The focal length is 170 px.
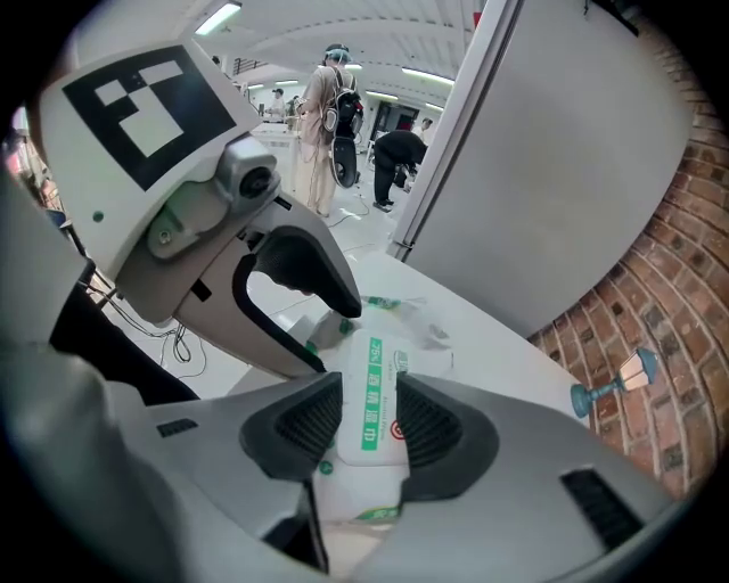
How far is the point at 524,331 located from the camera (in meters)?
0.429

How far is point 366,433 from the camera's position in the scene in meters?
0.089

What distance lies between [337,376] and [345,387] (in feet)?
0.043

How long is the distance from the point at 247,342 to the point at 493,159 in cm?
45.2

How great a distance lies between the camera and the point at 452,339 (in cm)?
21.2

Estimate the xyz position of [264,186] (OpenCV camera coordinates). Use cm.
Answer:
(-5.2, -5.2, 7.1)

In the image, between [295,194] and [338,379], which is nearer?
[338,379]

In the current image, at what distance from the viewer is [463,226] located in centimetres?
35.7

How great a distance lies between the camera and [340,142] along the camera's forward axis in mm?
1074

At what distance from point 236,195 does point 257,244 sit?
0.113 ft

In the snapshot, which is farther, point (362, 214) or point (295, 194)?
point (362, 214)

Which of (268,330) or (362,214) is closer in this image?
(268,330)

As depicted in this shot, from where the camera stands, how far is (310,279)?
0.134m

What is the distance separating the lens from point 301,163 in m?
1.327

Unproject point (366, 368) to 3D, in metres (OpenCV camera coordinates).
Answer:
(-0.002, 0.057, 0.118)

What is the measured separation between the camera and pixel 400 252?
0.470 m

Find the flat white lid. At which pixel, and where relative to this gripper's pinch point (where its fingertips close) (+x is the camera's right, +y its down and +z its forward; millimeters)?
[373,402], offset (10, 23, -2)

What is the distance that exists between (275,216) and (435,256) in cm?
41.9
